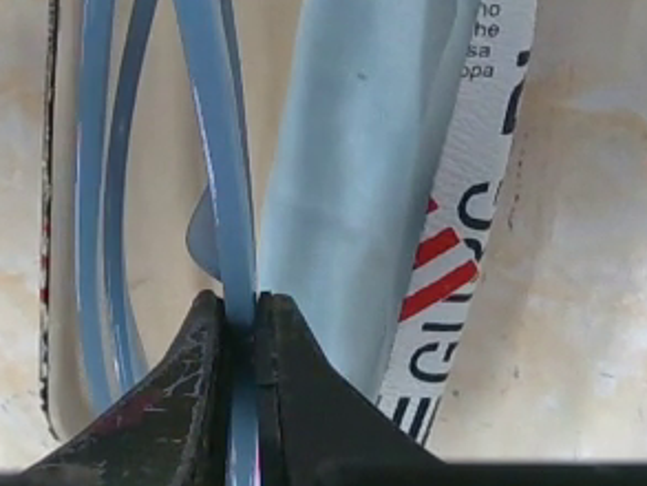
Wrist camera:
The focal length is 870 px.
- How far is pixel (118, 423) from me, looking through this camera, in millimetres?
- about 89 millimetres
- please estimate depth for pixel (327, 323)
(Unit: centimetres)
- about 20.2 centimetres
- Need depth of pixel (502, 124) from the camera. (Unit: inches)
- about 5.1 inches
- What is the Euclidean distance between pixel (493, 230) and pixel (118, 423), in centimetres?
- about 11.6 centimetres
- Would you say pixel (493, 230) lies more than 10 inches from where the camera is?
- no
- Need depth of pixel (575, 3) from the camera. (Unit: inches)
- about 6.4 inches
